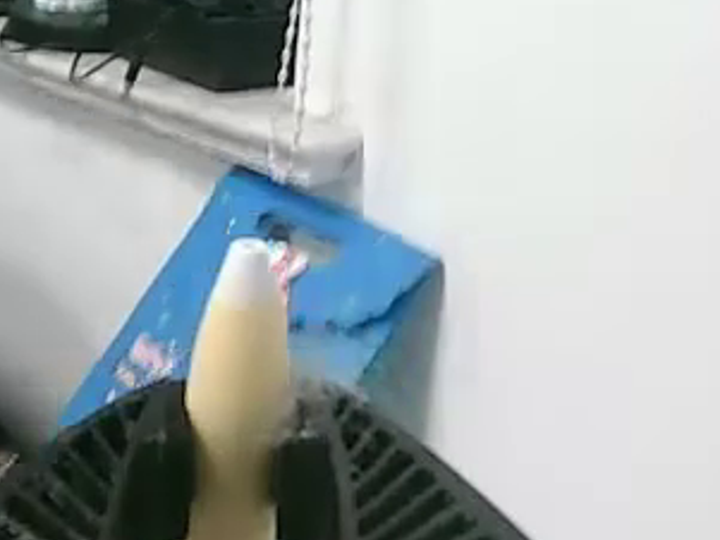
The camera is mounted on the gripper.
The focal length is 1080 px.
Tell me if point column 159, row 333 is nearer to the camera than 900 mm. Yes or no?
yes
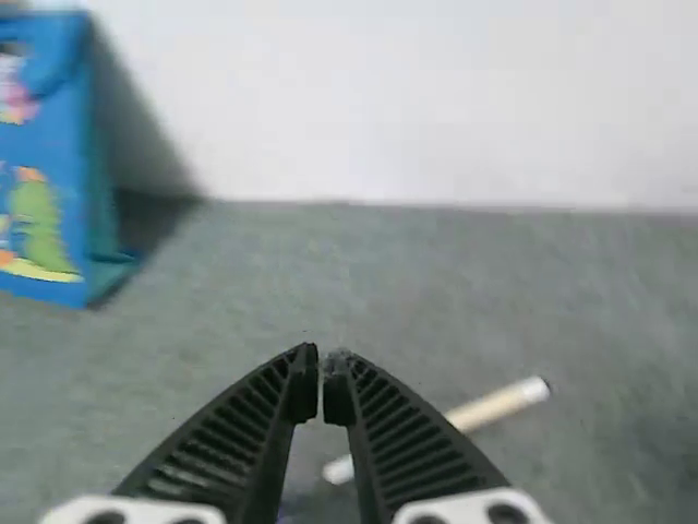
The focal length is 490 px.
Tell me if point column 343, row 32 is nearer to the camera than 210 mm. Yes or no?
no
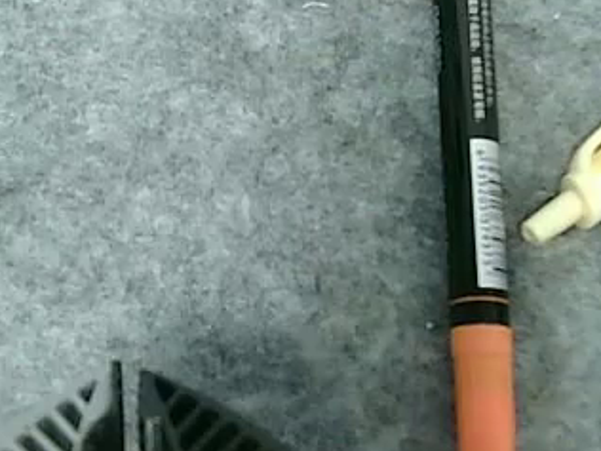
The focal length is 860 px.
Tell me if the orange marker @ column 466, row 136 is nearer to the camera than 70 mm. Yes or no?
no
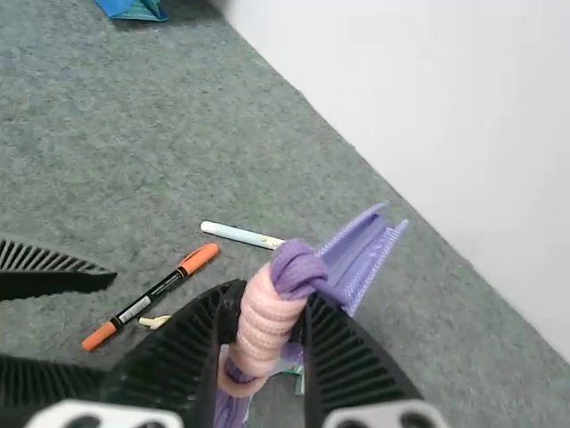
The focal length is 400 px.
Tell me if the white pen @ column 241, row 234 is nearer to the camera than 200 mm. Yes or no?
no
